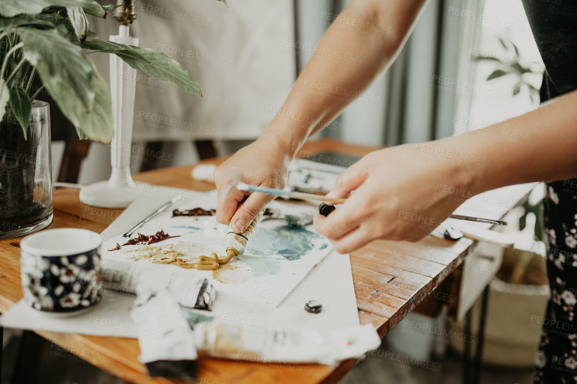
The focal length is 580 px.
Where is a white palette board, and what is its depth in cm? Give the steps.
Position in the image: (213, 236)
Edge pixels: (106, 240), (318, 262)
Size in the image = sqrt((318 - 106)^2 + (262 - 240)^2) = 213 px
Real size ≈ 20.4 cm
Depth = focal length * real size / size in the image = 580 * 20.4 / 213 = 55.5 cm
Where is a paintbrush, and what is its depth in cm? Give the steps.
Position in the image: (340, 201)
Edge pixels: (236, 187), (506, 224)
Size in the image = sqrt((506 - 236)^2 + (224 - 187)^2) = 273 px
Real size ≈ 22.2 cm
Depth = focal length * real size / size in the image = 580 * 22.2 / 273 = 47.2 cm
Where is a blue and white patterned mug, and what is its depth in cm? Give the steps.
Position in the image: (61, 269)
Edge pixels: (53, 312), (70, 228)
Size in the image = sqrt((70 - 53)^2 + (312 - 228)^2) = 86 px
Real size ≈ 6.2 cm
Depth = focal length * real size / size in the image = 580 * 6.2 / 86 = 41.8 cm
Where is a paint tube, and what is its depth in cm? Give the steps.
Position in the image: (284, 344)
Edge pixels: (196, 342), (380, 344)
Size in the image = sqrt((380 - 196)^2 + (344 - 342)^2) = 184 px
Real size ≈ 12.9 cm
Depth = focal length * real size / size in the image = 580 * 12.9 / 184 = 40.7 cm
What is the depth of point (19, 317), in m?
0.418
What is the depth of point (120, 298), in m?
0.456
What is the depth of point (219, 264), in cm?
52.1
